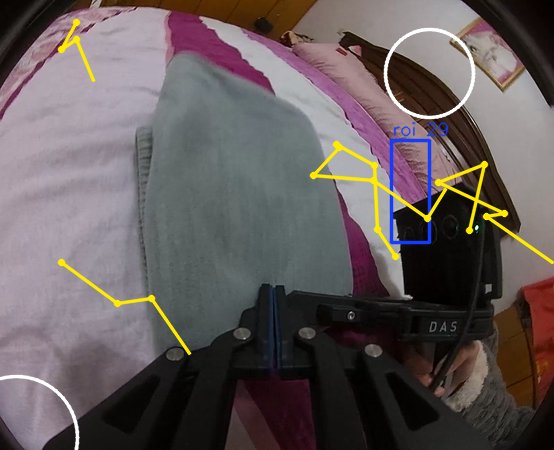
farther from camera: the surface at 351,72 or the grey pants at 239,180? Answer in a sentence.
The surface at 351,72 is the more distant one.
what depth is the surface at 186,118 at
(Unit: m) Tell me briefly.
Depth: 0.128 m.
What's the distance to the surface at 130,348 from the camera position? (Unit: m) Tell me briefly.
Roughly 0.069 m.
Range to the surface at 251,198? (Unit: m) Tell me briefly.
About 0.138 m from the camera.
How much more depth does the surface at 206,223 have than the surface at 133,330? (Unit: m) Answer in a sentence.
The gap is 0.041 m.
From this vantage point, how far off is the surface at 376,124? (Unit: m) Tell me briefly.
Estimated at 0.759 m.
